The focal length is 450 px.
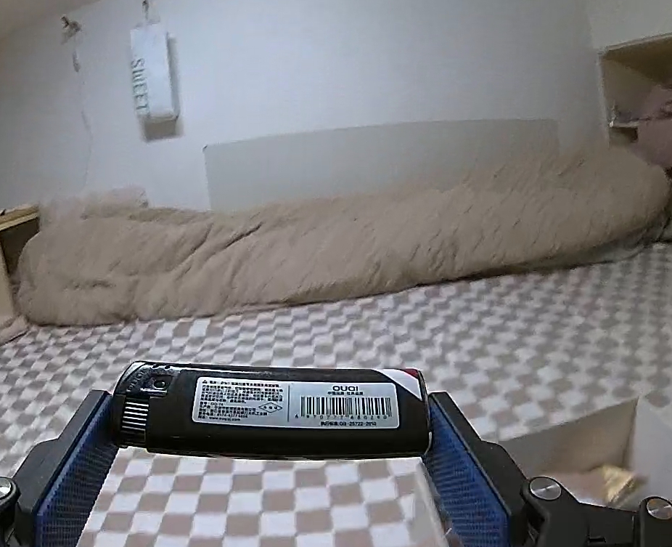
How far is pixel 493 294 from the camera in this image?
97.6 centimetres

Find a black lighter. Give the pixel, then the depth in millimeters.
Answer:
[274, 410], 101 millimeters

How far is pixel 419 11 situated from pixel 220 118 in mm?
695

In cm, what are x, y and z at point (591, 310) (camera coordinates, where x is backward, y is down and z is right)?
(-82.3, 7.3, 53.3)

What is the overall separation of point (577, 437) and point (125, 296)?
1.00 m

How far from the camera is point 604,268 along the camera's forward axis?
3.286 feet

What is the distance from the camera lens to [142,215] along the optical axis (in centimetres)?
114.9

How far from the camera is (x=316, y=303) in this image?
41.65 inches

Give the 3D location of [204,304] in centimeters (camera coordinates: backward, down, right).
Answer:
(-104.5, 7.3, -31.5)

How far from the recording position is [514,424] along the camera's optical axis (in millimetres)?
551

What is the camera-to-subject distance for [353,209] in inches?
45.78

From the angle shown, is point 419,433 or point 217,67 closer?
point 419,433

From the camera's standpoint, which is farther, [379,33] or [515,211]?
[379,33]

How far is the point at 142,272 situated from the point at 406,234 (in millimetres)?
656

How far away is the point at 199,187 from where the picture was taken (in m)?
1.29

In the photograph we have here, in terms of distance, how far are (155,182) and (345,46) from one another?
709mm

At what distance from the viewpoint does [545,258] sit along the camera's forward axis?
1.02 metres

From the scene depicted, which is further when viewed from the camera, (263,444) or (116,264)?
(116,264)
